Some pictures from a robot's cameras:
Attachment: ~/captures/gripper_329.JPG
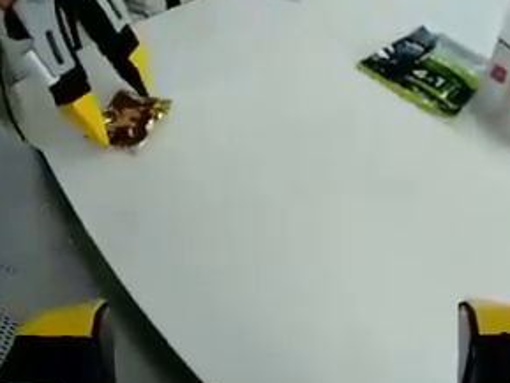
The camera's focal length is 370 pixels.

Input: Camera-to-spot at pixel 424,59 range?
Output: 36.2 cm or so.
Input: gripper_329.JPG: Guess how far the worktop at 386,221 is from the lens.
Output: Roughly 24.5 cm from the viewpoint.
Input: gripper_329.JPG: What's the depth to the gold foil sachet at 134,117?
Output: Depth: 30.4 cm.
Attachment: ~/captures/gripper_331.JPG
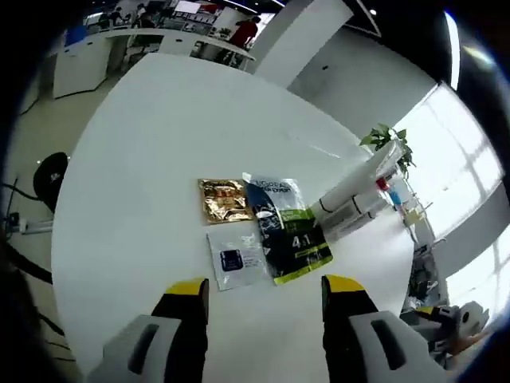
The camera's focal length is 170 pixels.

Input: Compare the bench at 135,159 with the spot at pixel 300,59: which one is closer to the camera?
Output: the bench at 135,159
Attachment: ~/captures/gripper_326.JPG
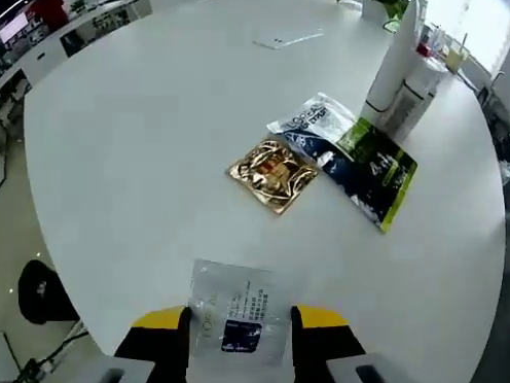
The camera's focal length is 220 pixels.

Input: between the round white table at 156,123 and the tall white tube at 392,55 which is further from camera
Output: The more distant is the round white table.
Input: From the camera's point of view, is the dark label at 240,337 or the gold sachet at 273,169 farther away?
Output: The gold sachet, I'd say.
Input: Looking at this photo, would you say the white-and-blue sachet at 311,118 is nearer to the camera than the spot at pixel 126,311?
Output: No
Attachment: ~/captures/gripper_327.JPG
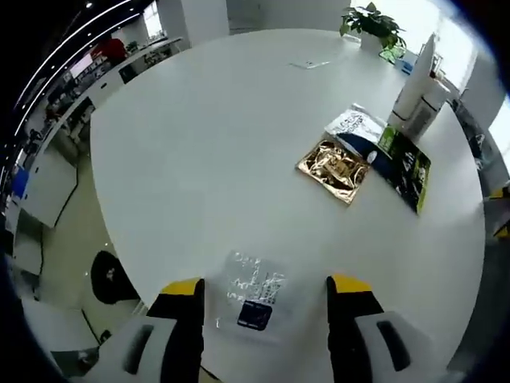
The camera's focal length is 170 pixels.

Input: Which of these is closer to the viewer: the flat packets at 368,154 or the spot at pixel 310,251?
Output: the spot at pixel 310,251
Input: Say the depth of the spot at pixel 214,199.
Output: Maybe 14.1 cm.
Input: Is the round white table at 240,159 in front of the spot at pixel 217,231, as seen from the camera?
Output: No
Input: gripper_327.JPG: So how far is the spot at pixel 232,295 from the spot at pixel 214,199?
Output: I get 7.8 cm.
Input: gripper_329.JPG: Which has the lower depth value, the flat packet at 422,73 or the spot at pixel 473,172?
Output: That would be the spot at pixel 473,172.
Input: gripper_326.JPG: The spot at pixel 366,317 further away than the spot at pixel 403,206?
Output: No
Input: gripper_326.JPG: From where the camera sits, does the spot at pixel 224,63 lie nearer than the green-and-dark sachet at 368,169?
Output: No
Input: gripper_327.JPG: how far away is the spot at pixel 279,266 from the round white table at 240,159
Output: About 10.2 cm, straight-line.
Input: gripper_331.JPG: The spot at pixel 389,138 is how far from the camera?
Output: 78.1 cm.
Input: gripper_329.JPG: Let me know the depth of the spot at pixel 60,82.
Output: 22.6 cm.
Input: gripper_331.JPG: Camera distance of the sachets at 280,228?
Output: I'd say 21.5 cm.
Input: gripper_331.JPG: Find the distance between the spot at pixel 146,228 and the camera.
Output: The spot at pixel 146,228 sits about 12.8 cm away.
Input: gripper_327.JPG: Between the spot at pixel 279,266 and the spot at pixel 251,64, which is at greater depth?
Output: The spot at pixel 251,64 lies farther out.
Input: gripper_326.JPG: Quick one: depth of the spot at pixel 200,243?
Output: The camera is 15.5 cm from the spot at pixel 200,243.
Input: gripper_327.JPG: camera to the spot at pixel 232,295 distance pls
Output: About 10.3 cm.
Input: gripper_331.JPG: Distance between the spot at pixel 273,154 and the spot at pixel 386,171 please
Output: I'd say 20.0 cm.
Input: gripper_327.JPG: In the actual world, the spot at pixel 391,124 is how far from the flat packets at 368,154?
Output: Approximately 9.7 cm.
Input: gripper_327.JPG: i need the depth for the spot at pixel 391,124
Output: The camera is 17.5 cm from the spot at pixel 391,124.
